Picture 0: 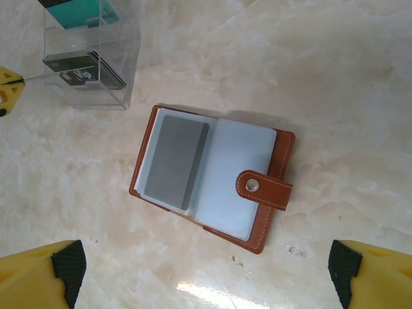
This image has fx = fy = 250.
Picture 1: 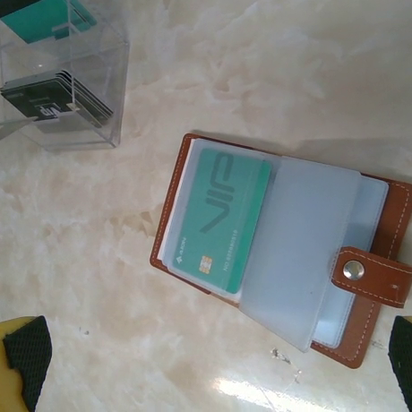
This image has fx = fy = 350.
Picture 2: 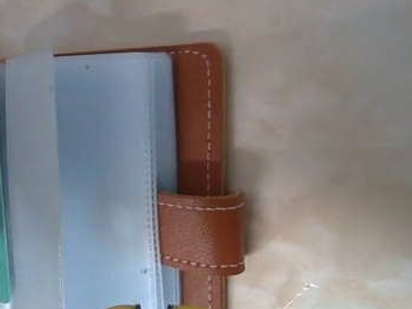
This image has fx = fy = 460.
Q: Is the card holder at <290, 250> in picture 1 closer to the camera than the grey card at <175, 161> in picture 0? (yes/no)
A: yes
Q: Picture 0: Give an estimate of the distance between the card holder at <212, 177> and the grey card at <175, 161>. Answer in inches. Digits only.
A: 1.8
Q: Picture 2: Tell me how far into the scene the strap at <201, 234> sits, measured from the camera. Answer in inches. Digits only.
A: 4.7
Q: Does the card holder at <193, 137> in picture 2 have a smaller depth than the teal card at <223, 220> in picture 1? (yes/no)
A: yes
